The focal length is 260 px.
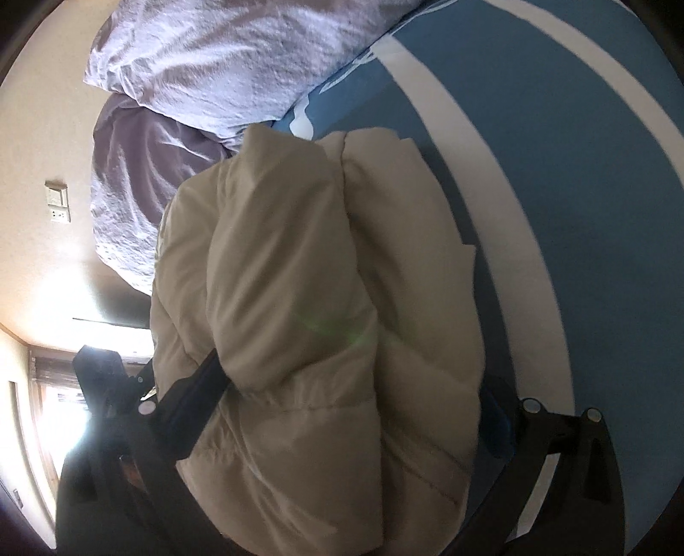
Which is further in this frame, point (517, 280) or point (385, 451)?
point (517, 280)

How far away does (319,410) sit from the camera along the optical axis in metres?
0.070

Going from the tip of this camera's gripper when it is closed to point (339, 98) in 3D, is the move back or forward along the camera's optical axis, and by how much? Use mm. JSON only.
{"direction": "forward", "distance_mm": 85}

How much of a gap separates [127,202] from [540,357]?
0.593 meters

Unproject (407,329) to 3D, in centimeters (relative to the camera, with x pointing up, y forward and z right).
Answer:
(-1.6, 8.6, 2.2)

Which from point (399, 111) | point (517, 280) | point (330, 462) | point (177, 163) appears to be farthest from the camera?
point (177, 163)

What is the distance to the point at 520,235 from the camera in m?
0.101

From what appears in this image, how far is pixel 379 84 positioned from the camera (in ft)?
0.581

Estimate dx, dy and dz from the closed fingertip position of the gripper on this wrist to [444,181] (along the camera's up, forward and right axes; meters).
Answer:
(0.092, 0.002, 0.056)

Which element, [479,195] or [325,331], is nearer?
[325,331]

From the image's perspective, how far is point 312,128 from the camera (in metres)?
0.240

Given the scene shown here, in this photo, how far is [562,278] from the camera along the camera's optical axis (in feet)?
0.278

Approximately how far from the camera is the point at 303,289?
0.246 ft

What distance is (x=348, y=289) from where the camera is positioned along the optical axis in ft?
0.270

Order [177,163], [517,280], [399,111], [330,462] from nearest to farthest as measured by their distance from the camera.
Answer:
[330,462], [517,280], [399,111], [177,163]

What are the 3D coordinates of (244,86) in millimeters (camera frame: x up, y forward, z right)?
(219, 219, -110)

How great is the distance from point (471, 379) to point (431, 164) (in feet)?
0.393

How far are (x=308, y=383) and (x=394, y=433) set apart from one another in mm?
35

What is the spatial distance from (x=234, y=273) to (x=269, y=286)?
0.014 m

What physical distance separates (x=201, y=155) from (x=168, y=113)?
0.099 m

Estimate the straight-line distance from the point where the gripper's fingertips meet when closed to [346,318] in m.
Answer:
0.055

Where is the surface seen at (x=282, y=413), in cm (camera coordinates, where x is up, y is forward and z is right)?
(-4.2, 7.4, -1.9)

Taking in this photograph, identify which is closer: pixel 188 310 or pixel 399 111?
pixel 188 310

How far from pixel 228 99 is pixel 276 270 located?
287 millimetres

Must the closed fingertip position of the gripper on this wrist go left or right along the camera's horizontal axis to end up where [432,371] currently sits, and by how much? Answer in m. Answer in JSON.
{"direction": "right", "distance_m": 0.028}

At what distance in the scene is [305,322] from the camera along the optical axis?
74mm

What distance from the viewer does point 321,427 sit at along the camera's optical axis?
0.067 m
